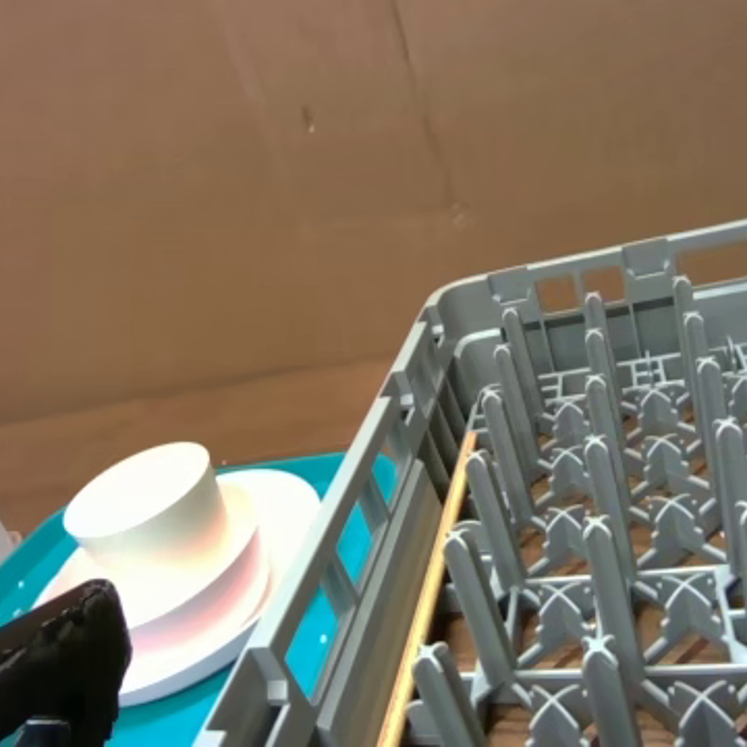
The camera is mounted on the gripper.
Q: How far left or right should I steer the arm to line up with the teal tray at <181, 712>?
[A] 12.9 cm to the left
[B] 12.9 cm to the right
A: A
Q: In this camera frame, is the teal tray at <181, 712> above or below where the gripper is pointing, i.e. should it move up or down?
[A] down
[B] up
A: A
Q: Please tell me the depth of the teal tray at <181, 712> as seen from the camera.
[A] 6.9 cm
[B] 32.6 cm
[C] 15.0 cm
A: B
